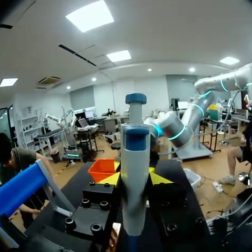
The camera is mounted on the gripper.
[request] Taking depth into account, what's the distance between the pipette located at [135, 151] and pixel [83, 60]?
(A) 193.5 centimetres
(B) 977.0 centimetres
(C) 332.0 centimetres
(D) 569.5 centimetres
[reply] (C)
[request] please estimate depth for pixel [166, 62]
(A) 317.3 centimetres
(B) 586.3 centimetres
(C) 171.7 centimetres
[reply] (A)
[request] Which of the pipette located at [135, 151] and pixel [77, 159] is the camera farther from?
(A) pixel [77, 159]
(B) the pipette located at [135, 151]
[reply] (A)
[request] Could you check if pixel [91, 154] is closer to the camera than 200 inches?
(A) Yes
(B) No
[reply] (A)
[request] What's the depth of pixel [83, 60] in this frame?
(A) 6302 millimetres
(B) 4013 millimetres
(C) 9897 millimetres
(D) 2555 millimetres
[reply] (D)
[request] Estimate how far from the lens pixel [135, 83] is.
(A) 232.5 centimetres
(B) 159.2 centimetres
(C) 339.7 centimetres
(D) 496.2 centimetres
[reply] (D)
